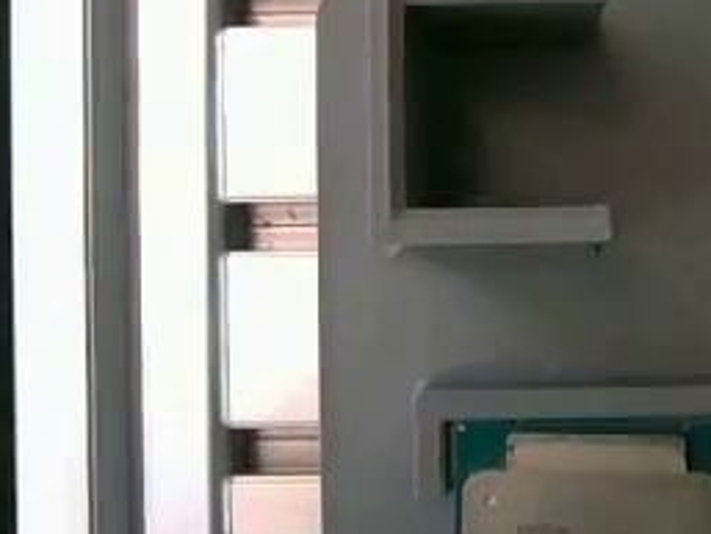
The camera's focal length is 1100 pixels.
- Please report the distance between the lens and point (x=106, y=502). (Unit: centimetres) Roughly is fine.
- 21 centimetres
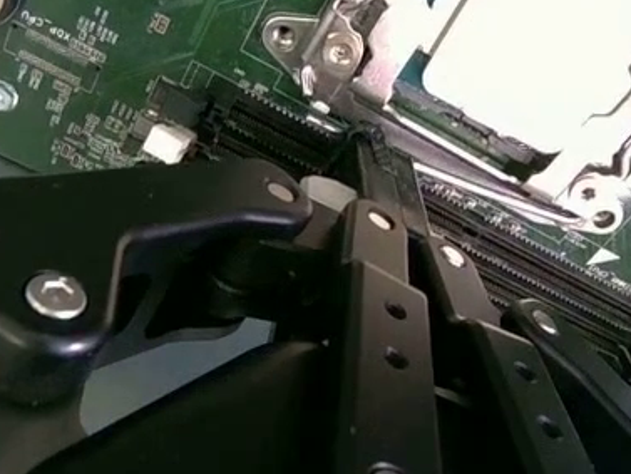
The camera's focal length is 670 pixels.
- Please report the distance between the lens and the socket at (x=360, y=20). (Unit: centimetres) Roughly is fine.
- 14 centimetres
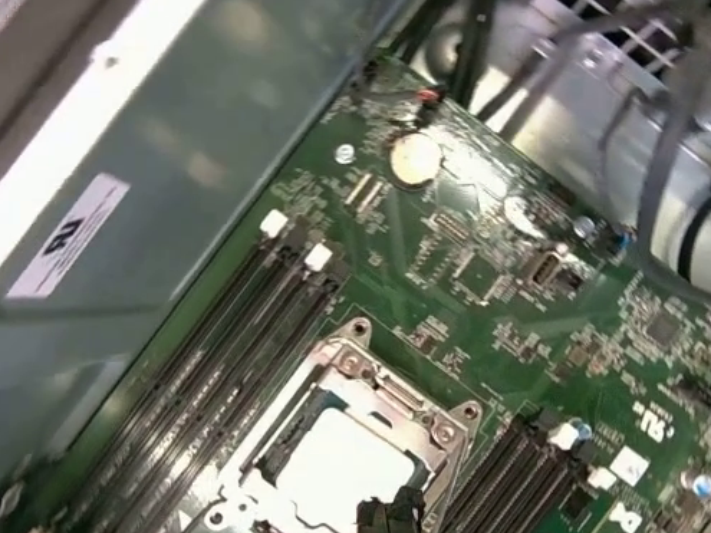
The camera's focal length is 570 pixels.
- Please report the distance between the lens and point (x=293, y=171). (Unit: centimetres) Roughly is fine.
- 23 centimetres
